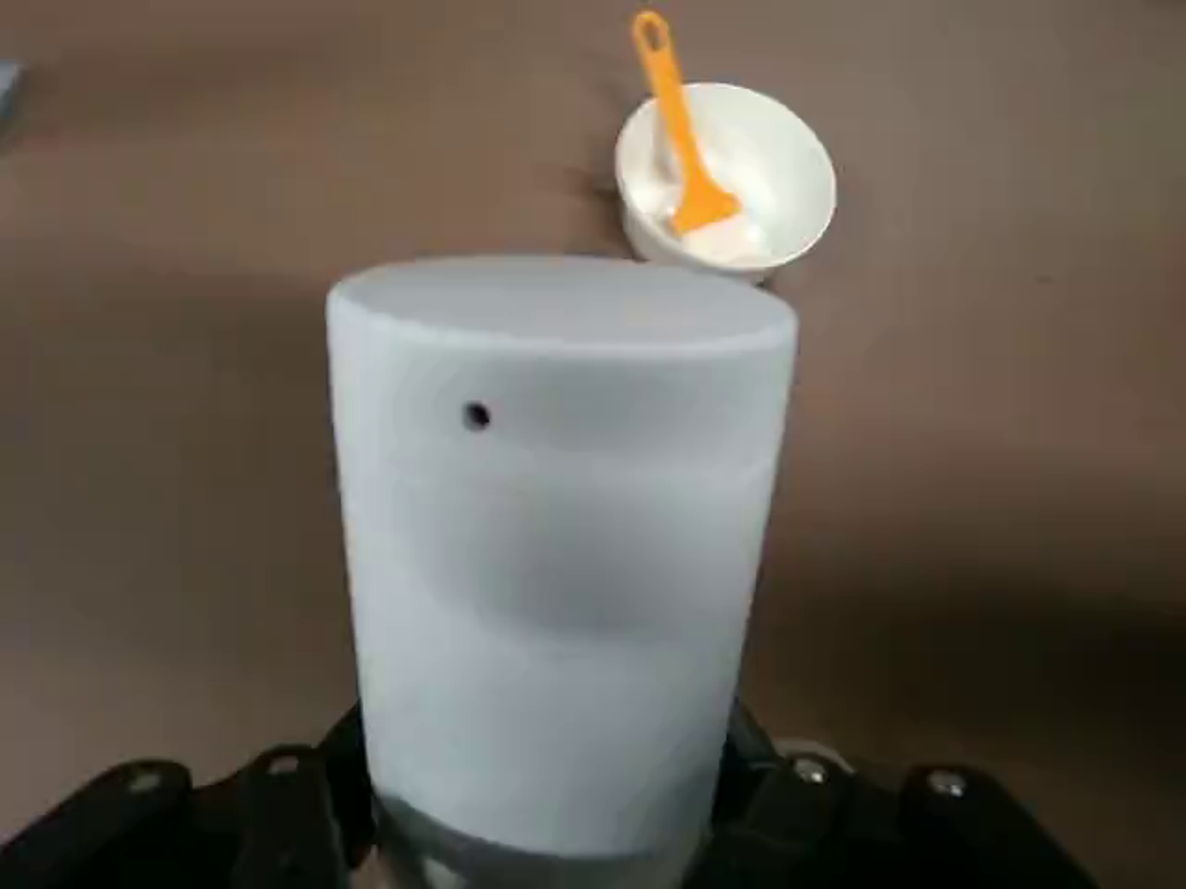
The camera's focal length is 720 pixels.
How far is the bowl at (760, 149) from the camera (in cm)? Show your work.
Real span: about 11.6 cm
Edge pixels: (615, 157), (835, 202)
Span in pixels = sqrt((835 - 615)^2 + (202 - 157)^2) = 225 px
Depth = focal length * real span / span in pixels = 720 * 11.6 / 225 = 37.1 cm
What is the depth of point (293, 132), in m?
0.40
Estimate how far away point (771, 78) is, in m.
0.45
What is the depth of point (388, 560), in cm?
8.8
